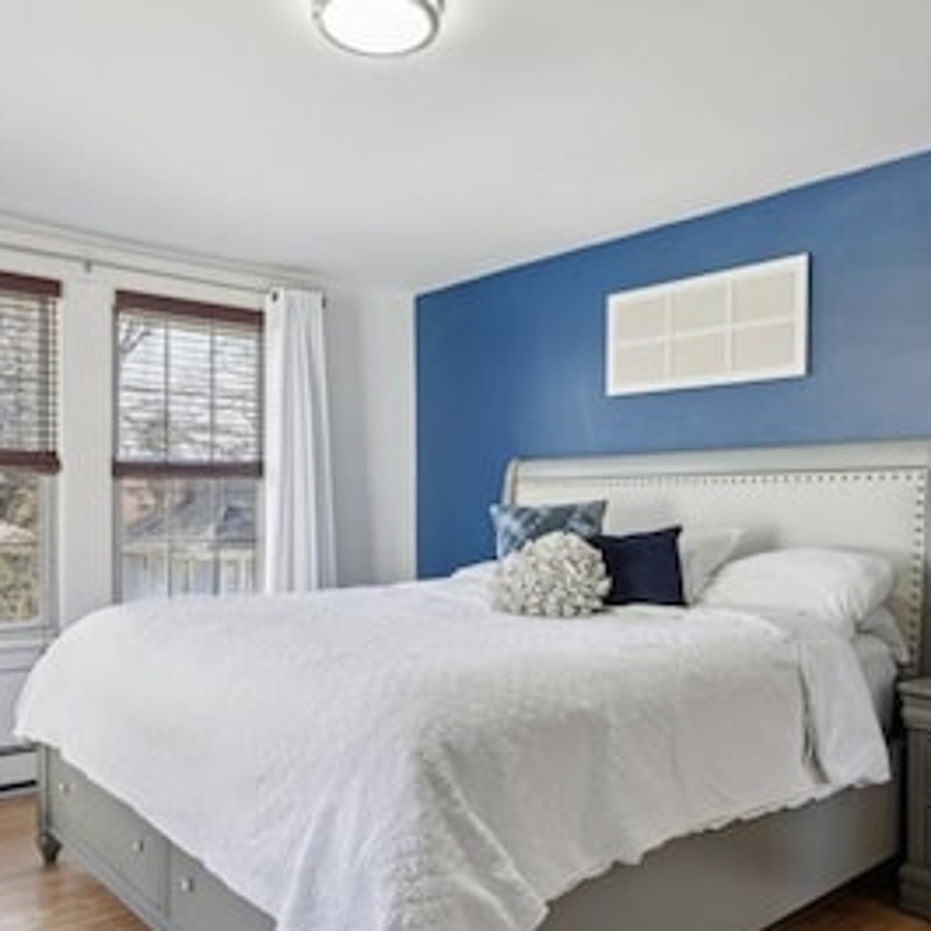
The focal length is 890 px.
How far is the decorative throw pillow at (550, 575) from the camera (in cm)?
289.6
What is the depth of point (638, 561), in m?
3.05
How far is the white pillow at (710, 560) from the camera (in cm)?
334.4
